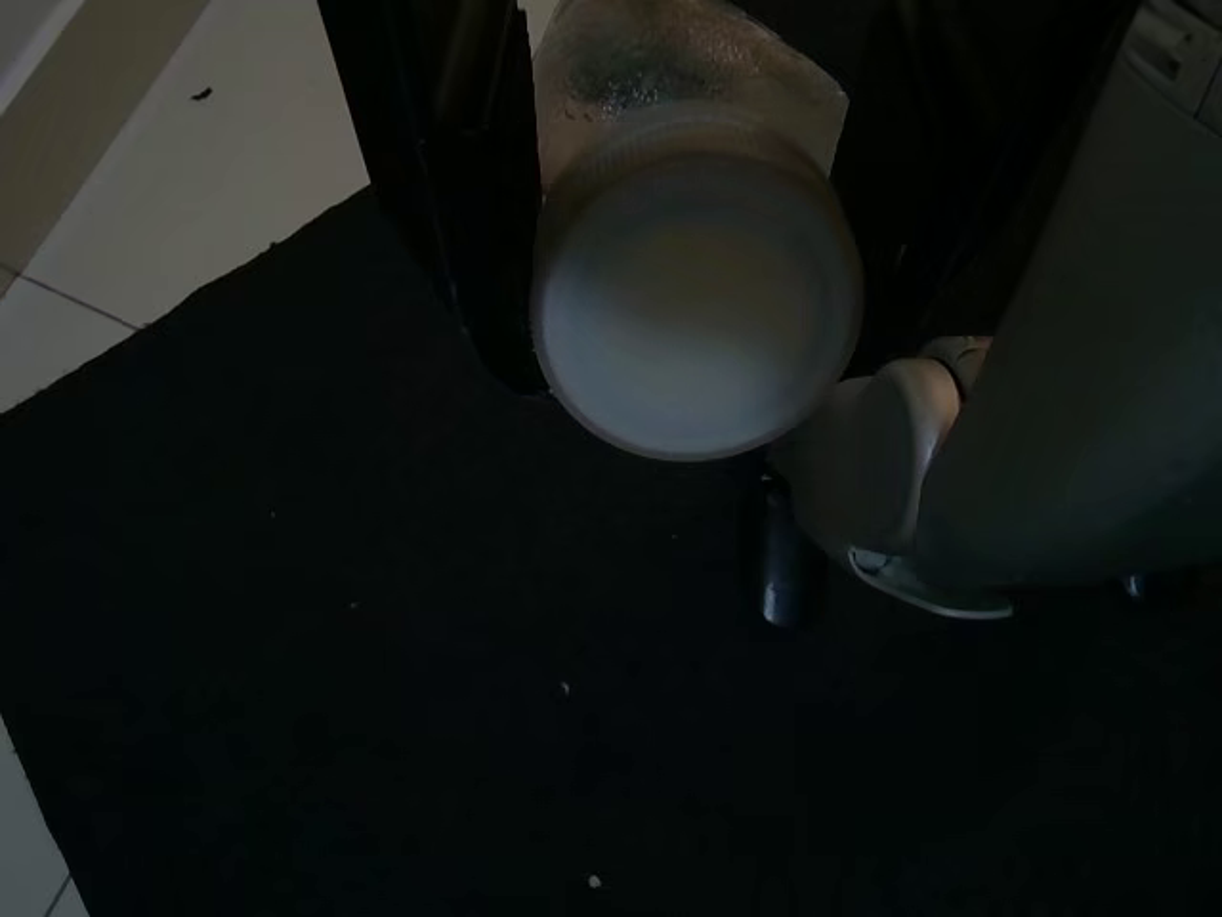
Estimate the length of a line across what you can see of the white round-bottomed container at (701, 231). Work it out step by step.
Real span ≈ 3.1 cm
Endpoints: (537, 231), (850, 231)
Span in pixels = 850 - 537 = 313 px
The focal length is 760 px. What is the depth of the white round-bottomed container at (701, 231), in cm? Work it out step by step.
Distance from the camera = focal length · real span / span in pixels = 760 · 3.1 / 313 = 7.5 cm
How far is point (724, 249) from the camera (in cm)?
7.5
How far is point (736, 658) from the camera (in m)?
0.532
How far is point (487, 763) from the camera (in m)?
0.529
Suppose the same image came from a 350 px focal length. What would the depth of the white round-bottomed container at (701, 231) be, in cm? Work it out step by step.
Distance from the camera = focal length · real span / span in pixels = 350 · 3.1 / 313 = 3.5 cm
